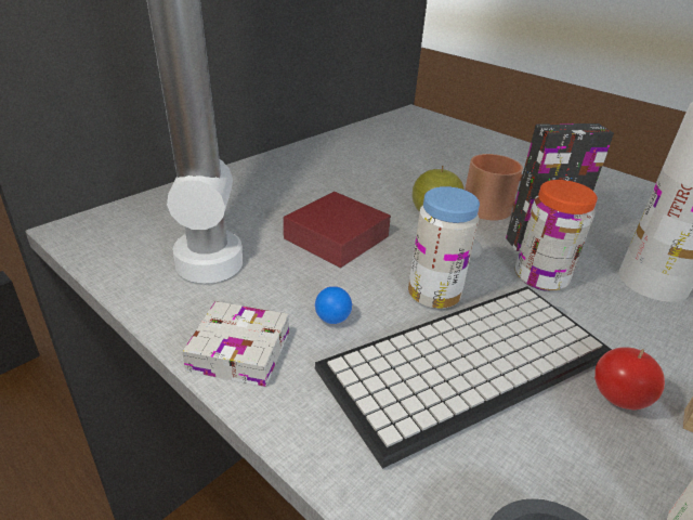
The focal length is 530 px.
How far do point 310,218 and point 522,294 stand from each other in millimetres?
296

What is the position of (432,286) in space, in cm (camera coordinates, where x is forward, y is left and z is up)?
(61.5, -10.1, -3.1)

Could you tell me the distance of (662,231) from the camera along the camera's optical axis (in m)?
0.641

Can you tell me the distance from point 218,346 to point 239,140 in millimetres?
521

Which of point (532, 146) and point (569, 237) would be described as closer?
point (569, 237)

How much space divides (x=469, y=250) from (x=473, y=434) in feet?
0.676

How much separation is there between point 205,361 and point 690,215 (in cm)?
56.9

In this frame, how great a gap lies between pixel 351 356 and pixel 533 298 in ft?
0.819

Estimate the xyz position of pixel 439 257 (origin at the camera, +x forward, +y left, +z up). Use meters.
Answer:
(0.591, -0.104, 0.003)

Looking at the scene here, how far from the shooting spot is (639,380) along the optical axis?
492mm

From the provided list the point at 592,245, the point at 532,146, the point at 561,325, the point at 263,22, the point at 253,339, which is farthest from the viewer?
the point at 263,22

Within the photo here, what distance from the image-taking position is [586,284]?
699 millimetres

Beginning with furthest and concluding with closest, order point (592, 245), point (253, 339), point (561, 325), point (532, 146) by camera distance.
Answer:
point (592, 245), point (532, 146), point (561, 325), point (253, 339)

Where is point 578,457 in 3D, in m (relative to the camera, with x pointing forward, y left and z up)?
(0.474, -0.210, -0.178)

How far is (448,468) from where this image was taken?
45.8 centimetres

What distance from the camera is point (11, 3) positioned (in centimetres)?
61.1

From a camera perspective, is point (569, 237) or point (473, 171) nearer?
point (569, 237)

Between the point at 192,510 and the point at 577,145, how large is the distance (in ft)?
3.855

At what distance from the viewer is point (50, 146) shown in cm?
71.0

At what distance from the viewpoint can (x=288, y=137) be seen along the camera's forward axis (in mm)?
1031

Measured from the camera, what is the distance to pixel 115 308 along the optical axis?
1.993ft

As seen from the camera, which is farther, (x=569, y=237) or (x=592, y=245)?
(x=592, y=245)

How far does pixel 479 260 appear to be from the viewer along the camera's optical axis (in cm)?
73.3
